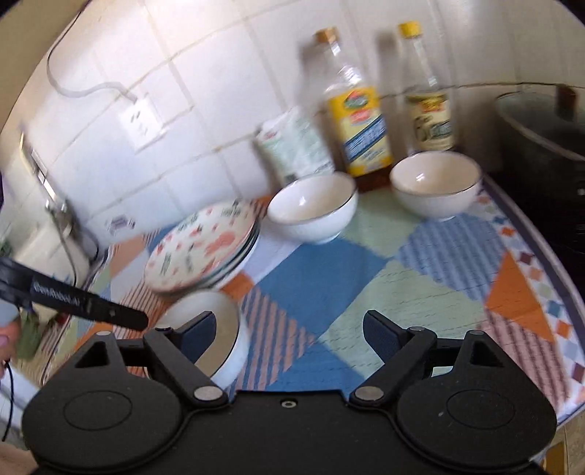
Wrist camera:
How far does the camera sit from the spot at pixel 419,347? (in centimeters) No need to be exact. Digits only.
8
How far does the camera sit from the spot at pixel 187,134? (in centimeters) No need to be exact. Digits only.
45
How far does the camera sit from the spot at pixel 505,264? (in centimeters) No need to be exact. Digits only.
22
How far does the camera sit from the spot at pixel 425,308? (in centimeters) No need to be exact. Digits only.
23
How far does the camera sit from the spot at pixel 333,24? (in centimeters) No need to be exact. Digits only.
30
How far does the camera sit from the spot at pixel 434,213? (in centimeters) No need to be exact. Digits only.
28
